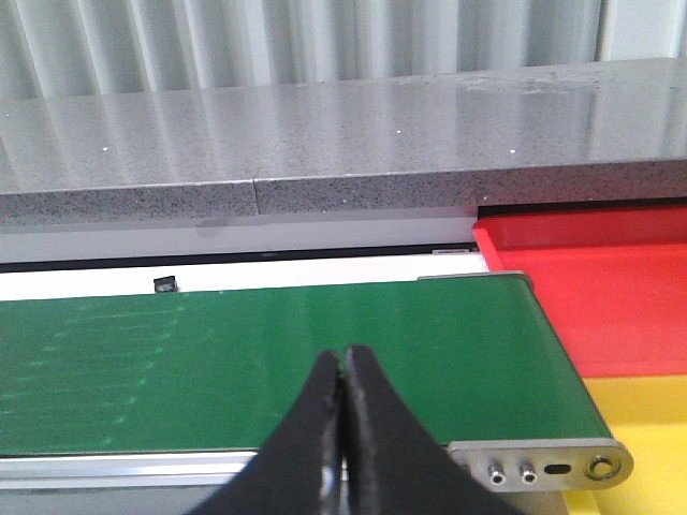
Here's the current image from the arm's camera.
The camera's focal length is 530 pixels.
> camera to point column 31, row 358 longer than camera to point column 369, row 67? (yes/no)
No
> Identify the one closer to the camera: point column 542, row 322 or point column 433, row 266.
Point column 542, row 322
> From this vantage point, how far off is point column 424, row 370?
Approximately 28.9cm
